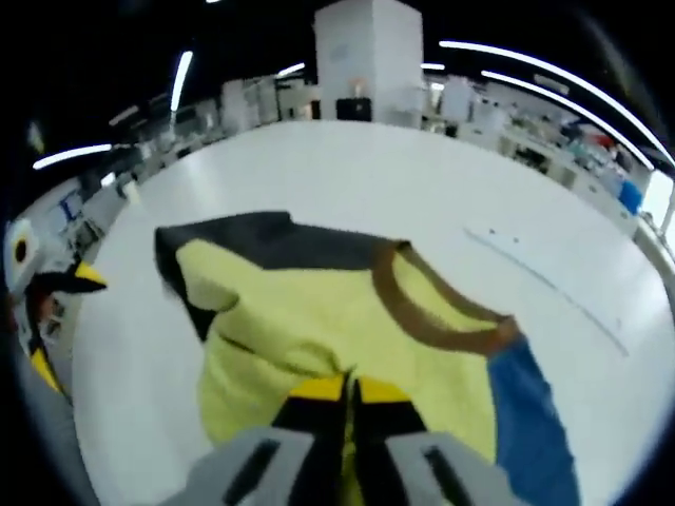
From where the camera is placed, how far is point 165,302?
0.183 metres

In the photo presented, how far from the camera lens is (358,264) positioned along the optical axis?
7.65 inches

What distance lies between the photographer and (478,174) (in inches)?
15.11

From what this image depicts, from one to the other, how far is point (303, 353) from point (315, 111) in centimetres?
359.3

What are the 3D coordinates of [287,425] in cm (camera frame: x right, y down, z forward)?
(-2.1, 5.4, 6.4)

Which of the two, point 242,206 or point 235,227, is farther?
point 242,206

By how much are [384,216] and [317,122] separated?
114.3 centimetres

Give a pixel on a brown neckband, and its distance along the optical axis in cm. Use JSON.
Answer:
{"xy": [432, 311], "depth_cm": 15.5}

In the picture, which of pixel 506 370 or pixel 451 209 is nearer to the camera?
pixel 506 370

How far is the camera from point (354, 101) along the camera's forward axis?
6.009 ft

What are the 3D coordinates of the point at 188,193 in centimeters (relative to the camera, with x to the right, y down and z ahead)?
(-38.9, -20.1, 41.6)

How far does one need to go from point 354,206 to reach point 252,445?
27.7 centimetres

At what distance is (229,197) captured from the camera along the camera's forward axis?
0.346 meters

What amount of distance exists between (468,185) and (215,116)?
6022mm

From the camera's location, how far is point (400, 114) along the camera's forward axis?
2103 mm

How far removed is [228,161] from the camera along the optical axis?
0.570 meters

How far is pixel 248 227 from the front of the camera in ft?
0.750

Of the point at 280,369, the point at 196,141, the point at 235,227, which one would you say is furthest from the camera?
the point at 196,141
